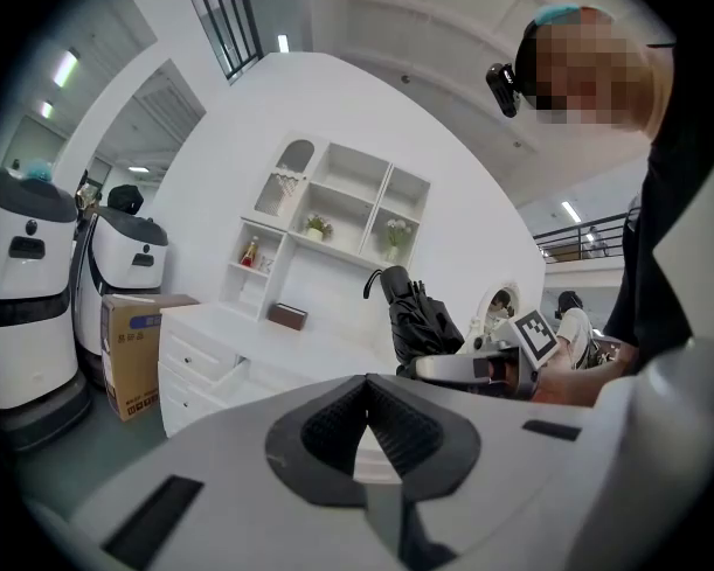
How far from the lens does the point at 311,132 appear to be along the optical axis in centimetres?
115.1

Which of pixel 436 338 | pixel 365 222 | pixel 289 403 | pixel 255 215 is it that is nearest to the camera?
pixel 289 403

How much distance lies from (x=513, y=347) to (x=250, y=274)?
4.331 feet

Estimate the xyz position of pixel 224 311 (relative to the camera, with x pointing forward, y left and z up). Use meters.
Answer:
(0.815, 0.705, -0.138)

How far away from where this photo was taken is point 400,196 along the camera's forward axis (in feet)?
3.95

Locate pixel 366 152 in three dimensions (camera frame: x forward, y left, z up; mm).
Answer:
(941, -54, 830)

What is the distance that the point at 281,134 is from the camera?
1125mm

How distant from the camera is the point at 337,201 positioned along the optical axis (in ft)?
3.40

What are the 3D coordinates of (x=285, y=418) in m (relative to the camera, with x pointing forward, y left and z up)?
(0.065, 0.032, -0.059)

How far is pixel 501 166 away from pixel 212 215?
119.91 inches

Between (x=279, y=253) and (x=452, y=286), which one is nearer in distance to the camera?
(x=279, y=253)

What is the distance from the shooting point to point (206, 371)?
0.51 m

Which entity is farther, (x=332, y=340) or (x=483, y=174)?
(x=483, y=174)

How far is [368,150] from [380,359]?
1518 mm

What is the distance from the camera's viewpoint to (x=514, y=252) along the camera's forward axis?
1323 mm

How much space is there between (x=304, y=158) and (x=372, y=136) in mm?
715

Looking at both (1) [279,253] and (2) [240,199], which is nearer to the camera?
(1) [279,253]

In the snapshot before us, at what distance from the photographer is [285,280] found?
1123mm

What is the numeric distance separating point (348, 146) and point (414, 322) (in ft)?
3.87

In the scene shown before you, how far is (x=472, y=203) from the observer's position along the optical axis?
128.1 cm

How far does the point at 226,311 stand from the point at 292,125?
1.53m

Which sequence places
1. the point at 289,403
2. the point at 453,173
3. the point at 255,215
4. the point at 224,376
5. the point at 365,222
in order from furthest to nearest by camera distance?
the point at 453,173 > the point at 365,222 > the point at 255,215 > the point at 224,376 > the point at 289,403

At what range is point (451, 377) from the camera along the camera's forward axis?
139mm
